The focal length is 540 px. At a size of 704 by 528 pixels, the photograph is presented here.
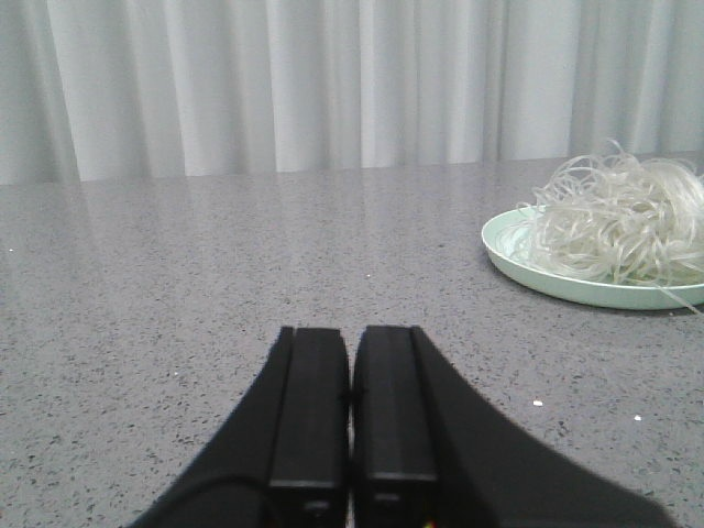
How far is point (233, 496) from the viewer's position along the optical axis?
0.065 meters

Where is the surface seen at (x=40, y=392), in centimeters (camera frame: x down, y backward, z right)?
(8.2, -29.2, -16.8)

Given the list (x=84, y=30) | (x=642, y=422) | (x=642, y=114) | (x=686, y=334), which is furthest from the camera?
(x=642, y=114)

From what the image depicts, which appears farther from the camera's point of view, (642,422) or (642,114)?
(642,114)

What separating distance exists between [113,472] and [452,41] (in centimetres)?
67.4

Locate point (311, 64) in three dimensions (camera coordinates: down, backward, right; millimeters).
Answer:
(-246, -759, -58)

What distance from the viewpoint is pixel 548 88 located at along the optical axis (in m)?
0.769

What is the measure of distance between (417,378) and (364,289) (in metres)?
0.297

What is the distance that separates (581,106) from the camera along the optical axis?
2.593 ft

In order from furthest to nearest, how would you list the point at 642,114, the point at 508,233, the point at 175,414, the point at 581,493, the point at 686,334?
1. the point at 642,114
2. the point at 508,233
3. the point at 686,334
4. the point at 175,414
5. the point at 581,493

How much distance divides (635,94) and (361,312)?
632mm

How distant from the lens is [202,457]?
0.073 m

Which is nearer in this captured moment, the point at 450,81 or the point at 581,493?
the point at 581,493

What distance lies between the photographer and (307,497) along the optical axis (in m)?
0.071

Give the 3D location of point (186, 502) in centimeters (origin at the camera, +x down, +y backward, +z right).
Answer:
(3.1, -6.4, -2.0)

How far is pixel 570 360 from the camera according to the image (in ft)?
0.976

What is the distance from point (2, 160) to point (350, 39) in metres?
0.524

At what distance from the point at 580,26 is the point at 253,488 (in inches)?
32.02

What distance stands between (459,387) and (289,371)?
0.030m

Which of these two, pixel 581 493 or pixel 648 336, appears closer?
pixel 581 493

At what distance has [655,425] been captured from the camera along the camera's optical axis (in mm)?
246

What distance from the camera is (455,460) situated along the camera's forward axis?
7.1 centimetres

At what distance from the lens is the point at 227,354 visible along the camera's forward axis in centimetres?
31.8
